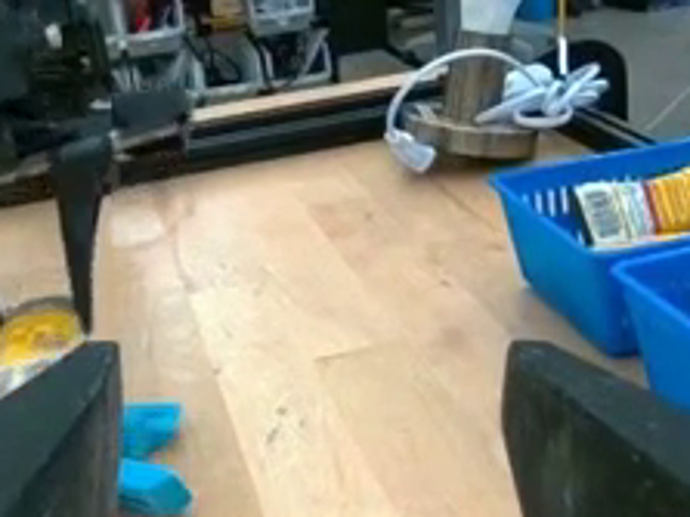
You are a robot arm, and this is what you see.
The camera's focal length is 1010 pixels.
What is the depth value of the point at 320,410 (centimeters)? 43.9 cm
Work out whether the point at 669,493 or the point at 536,215 is the more distant one. the point at 536,215
What depth does the camera see the point at 620,221 at (centimeters)? 50.6 cm
Determine whether the point at 128,410 is positioned at a distance of less than 20 cm from the camera. Yes or no? no
The point at 106,304 is it farther from camera than the point at 406,434? Yes or no? yes
